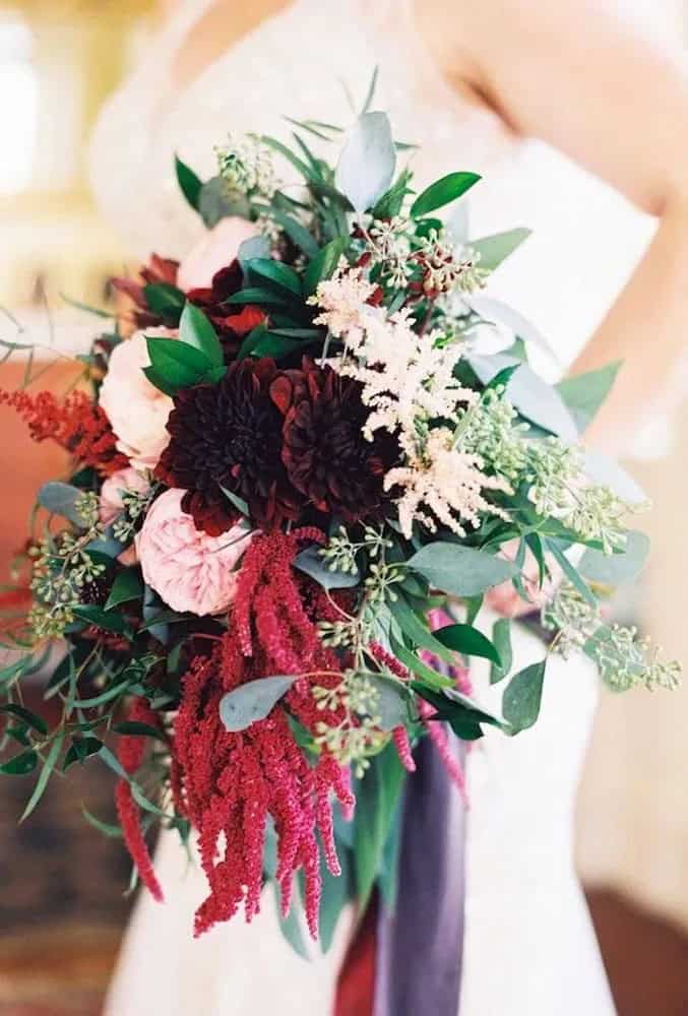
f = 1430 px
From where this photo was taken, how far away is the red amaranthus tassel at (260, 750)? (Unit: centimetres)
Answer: 84.4 cm.
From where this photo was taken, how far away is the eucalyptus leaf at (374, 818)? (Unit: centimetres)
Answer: 106.9 cm.
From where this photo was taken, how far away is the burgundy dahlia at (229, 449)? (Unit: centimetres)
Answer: 83.4 cm.
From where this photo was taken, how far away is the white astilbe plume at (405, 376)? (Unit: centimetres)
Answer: 82.0 cm.
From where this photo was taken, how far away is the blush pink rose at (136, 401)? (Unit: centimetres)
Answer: 91.5 cm.
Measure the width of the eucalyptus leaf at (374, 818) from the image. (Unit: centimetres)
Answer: It's about 2.6 cm across.
